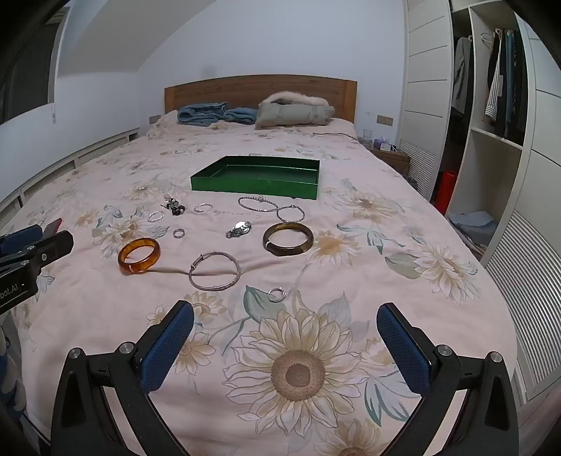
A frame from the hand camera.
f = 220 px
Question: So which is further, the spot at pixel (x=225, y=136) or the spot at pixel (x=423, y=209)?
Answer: The spot at pixel (x=225, y=136) is deeper.

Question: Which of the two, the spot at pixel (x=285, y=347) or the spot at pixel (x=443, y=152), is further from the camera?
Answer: I think the spot at pixel (x=443, y=152).

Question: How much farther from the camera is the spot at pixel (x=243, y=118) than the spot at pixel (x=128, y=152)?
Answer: It's 443 millimetres farther away.

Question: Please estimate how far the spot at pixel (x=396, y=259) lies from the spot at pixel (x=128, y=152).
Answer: Roughly 1488 millimetres.

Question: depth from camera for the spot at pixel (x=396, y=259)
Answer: That's 290 millimetres.

